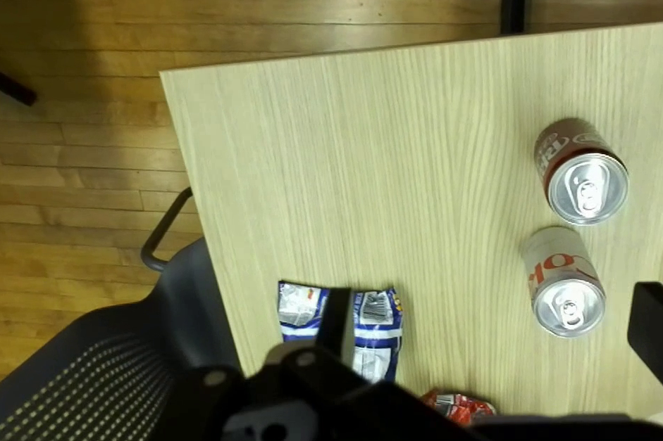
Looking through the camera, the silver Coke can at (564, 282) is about 39.4 cm away.
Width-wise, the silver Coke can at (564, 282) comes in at 5.4 cm.
